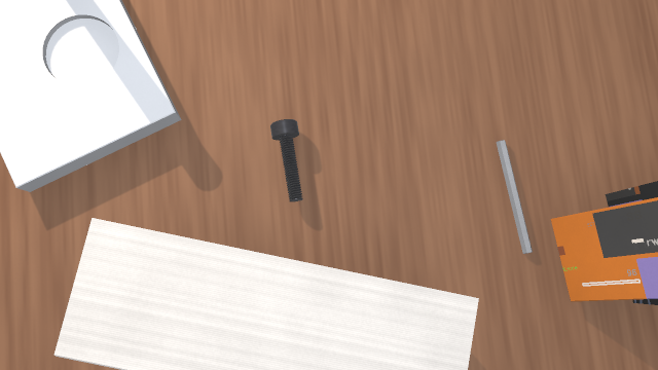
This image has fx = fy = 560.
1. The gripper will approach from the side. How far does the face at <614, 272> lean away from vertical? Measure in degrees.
24
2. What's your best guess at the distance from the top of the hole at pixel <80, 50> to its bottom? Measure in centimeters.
0.4
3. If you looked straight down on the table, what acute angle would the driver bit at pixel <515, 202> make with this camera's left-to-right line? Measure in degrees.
79
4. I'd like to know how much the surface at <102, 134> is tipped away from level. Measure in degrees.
0
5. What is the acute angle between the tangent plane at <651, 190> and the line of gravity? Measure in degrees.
0
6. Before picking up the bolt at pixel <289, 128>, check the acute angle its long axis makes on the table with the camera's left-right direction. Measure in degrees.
80
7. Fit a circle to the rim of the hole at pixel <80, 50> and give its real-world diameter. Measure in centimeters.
4.1
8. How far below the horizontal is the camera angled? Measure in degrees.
81
